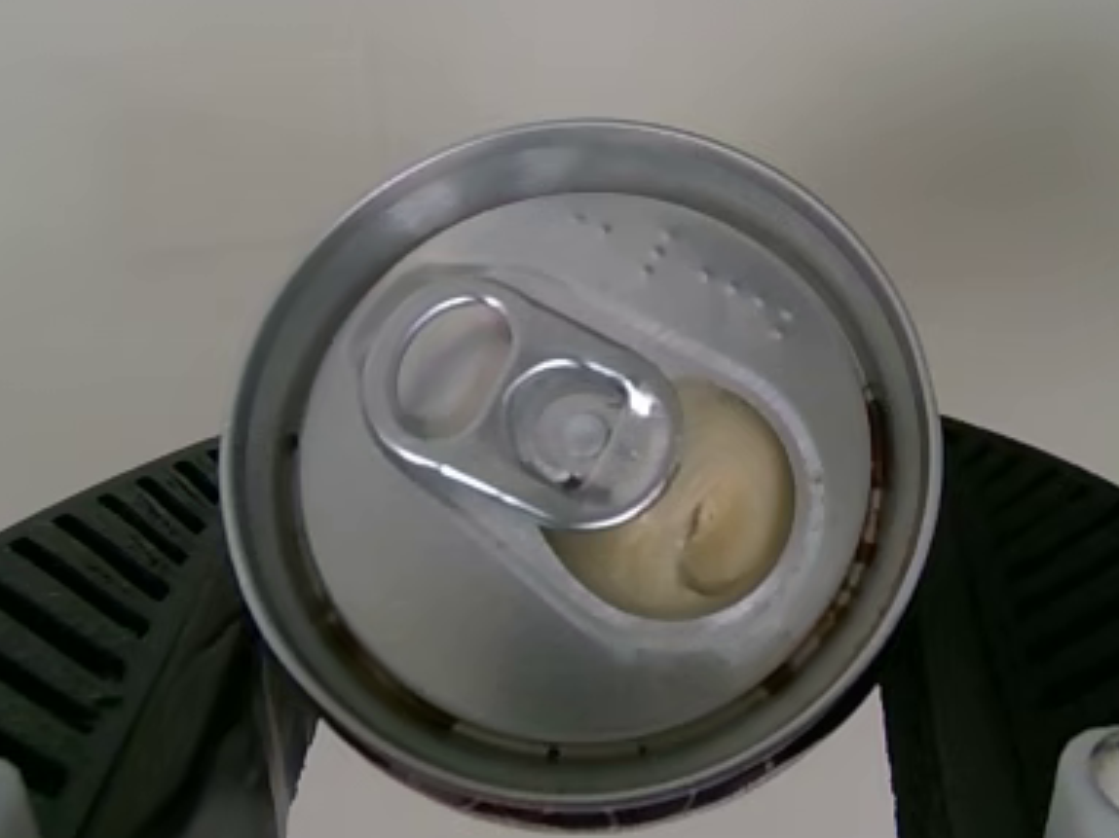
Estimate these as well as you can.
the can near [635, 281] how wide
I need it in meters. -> 0.063 m or so.
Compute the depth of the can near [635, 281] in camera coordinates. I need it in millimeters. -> About 109 mm from the camera.
